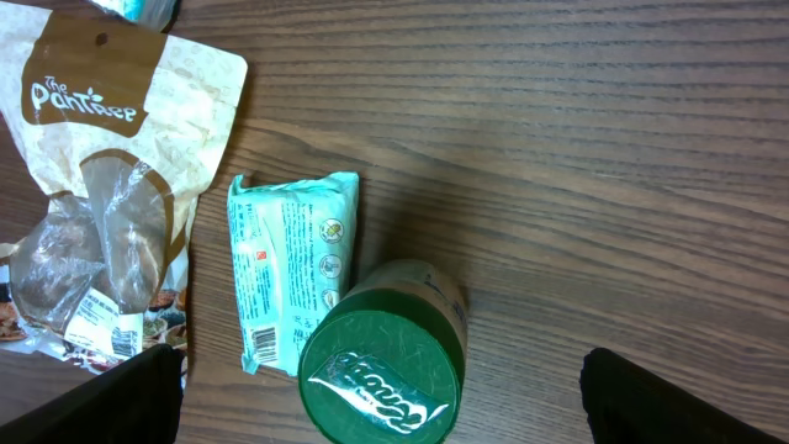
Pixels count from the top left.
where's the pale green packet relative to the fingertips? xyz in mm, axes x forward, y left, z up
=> (127, 56, 5)
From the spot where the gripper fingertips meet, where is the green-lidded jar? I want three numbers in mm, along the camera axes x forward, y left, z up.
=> (55, 3, -22)
